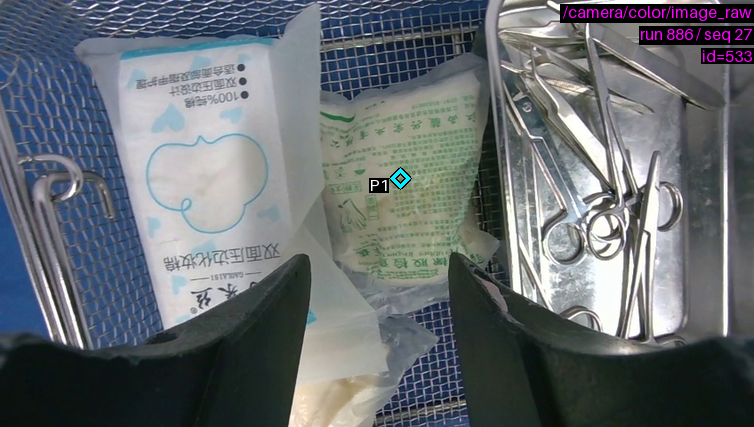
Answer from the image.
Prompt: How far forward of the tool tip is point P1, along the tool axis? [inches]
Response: 1.5in

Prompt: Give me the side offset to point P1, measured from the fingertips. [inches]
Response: right by 0.4in

